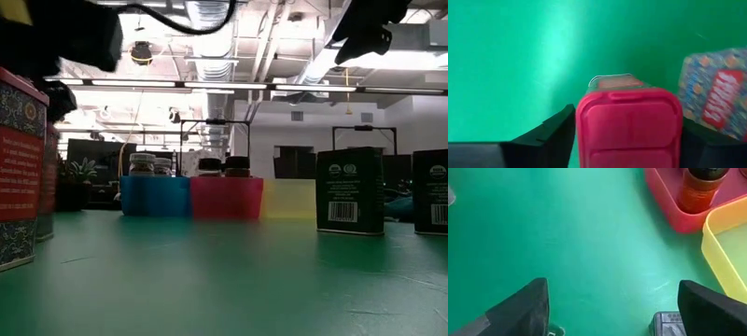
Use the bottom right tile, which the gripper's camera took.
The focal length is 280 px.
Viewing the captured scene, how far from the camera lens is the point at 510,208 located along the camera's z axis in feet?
1.365

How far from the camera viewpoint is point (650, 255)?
36.5 cm

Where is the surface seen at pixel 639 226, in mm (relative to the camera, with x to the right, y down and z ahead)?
(57, -35, 382)

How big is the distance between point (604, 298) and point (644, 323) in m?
0.056

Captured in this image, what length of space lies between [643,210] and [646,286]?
4.21 inches

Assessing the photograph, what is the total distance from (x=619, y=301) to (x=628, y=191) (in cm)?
15.9

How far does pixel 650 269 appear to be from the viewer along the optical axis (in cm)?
35.9

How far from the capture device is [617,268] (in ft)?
1.194

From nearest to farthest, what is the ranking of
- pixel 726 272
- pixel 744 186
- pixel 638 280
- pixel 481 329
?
pixel 481 329 < pixel 726 272 < pixel 638 280 < pixel 744 186

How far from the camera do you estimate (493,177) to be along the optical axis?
44.2 cm

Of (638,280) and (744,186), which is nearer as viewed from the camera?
(638,280)

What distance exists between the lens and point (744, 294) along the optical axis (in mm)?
276

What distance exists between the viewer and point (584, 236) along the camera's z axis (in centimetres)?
38.6

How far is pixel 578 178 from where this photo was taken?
42.3 centimetres

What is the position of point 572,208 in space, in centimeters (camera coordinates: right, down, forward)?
(-3.7, -6.3, 40.4)

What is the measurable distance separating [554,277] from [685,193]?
7.64 inches

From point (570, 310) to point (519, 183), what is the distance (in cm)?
21.6

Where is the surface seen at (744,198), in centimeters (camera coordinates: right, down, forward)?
(15.8, -5.8, 30.5)

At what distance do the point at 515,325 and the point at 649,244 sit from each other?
0.315 meters

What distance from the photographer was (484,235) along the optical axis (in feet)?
1.325

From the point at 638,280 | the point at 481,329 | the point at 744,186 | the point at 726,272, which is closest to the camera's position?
the point at 481,329

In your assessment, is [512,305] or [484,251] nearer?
[512,305]

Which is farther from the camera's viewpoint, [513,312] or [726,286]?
[726,286]
